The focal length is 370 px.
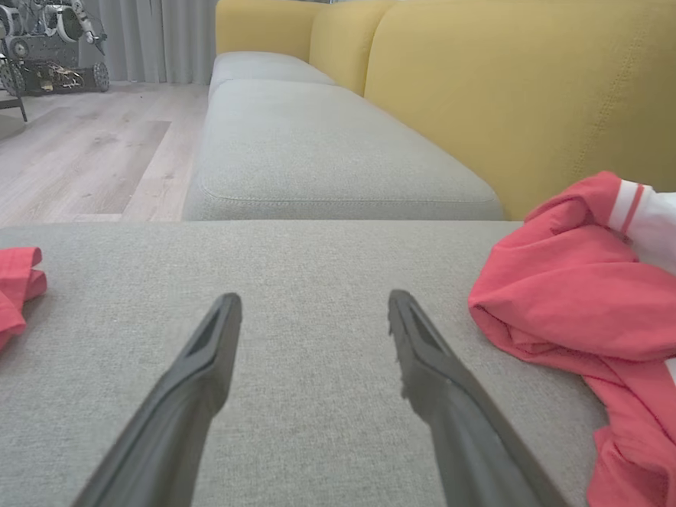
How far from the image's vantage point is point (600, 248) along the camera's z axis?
26.6 cm

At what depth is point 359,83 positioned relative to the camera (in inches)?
63.31

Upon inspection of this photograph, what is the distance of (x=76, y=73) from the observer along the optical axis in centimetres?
257.0

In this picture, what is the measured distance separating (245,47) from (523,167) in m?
2.46

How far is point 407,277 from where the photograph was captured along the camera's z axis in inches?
13.28

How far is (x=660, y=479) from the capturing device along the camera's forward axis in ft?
0.58

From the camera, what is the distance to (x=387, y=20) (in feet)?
4.47

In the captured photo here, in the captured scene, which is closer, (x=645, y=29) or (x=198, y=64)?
(x=645, y=29)

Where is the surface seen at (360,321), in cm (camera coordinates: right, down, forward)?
(1.7, 5.1, 27.8)

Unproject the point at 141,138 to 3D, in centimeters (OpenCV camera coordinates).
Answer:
(-99.8, -58.6, 185.4)

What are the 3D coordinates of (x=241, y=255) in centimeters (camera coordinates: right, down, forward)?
(-9.1, 0.2, 34.8)

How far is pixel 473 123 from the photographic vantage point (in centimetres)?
85.3

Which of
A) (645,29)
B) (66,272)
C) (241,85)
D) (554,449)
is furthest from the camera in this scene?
(241,85)

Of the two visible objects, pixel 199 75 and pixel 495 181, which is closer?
pixel 495 181

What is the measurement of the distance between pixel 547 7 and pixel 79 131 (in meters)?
2.06

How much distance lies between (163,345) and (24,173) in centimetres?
158.9

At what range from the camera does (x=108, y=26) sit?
296.7 centimetres

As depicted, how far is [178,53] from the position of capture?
322.1 cm

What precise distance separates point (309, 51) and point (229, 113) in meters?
1.96

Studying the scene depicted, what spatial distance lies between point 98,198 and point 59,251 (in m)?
1.09

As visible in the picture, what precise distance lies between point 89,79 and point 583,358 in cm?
339.3

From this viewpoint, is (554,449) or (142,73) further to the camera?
(142,73)

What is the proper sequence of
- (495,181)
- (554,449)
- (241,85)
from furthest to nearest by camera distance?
1. (241,85)
2. (495,181)
3. (554,449)
